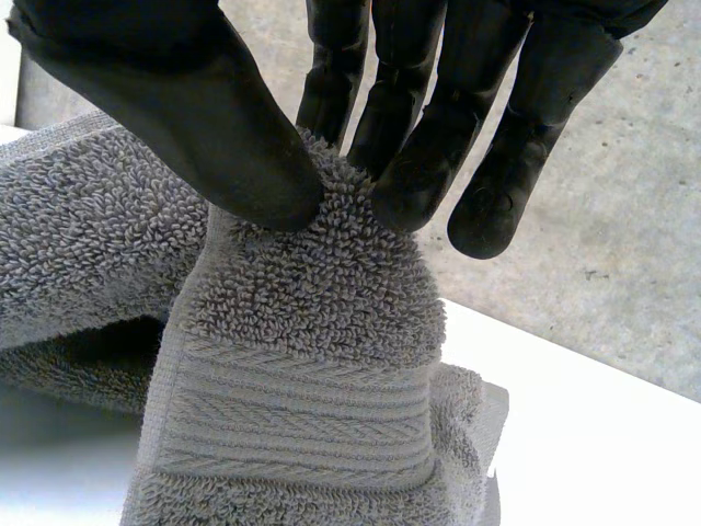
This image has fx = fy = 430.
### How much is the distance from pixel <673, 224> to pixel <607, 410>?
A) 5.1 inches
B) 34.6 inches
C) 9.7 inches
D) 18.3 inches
C

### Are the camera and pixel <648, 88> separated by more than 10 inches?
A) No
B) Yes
B

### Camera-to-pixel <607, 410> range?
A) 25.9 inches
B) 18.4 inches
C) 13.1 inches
B

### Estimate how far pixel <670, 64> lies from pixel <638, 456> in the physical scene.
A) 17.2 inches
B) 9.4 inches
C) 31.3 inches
A

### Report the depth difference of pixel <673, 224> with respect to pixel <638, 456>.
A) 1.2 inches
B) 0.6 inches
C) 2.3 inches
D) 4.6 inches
D

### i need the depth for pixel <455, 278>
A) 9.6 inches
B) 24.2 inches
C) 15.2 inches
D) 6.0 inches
B

